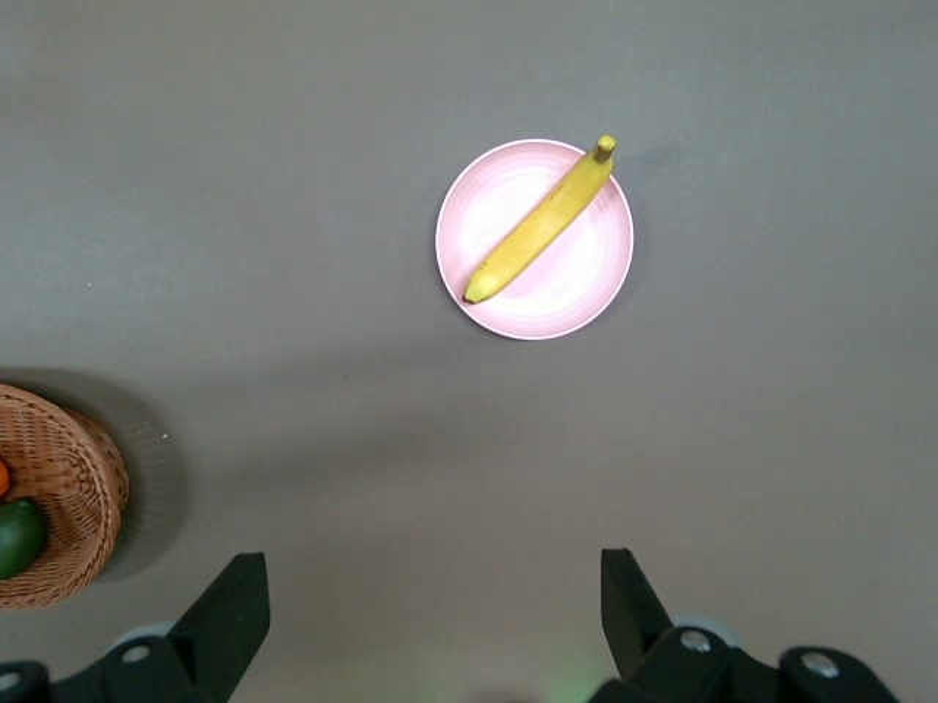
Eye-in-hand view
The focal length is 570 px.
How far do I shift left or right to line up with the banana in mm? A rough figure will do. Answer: right 80
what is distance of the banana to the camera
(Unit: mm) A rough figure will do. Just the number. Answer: 536
